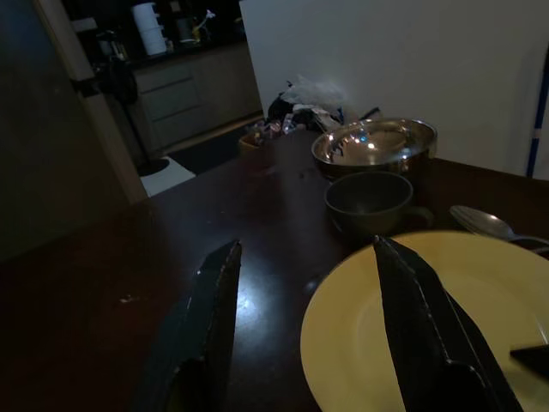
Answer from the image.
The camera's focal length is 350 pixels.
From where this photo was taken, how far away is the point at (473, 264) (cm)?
31.0 cm
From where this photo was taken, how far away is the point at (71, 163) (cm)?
92.0 cm
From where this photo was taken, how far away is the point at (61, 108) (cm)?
88.7 cm
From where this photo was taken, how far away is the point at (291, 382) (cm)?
25.8 cm
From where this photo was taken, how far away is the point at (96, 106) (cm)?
92.5 cm
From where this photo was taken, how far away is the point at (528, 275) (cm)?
28.5 cm
